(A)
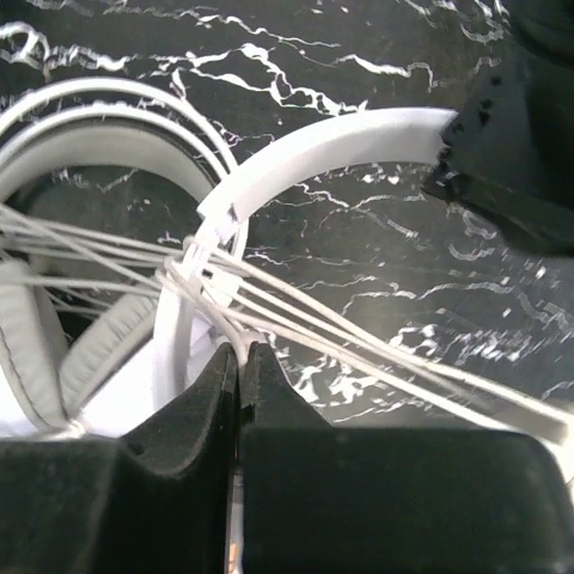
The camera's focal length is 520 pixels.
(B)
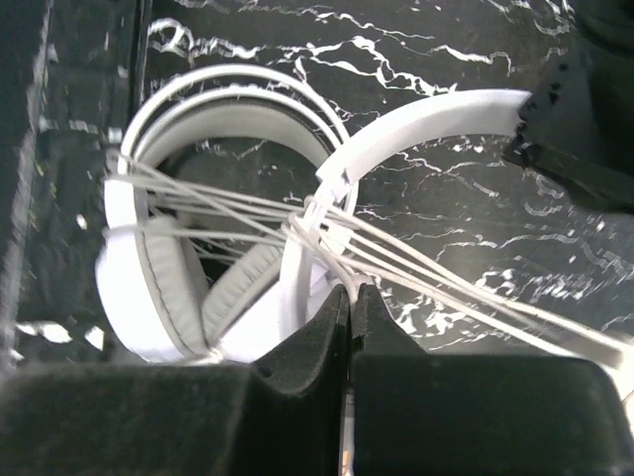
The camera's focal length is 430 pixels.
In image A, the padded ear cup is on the left.
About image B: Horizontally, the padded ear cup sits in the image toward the left.
